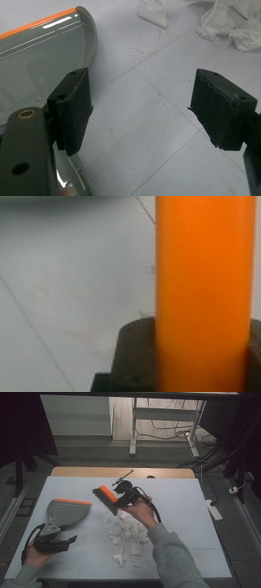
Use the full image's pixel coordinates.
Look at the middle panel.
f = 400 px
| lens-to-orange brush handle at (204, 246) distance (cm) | 8.6 |
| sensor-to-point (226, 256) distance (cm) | 8.6 |
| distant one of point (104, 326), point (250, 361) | point (104, 326) |
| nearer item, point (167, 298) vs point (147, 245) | point (167, 298) |
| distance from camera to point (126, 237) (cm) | 24.1 |
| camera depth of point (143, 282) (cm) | 22.9 |
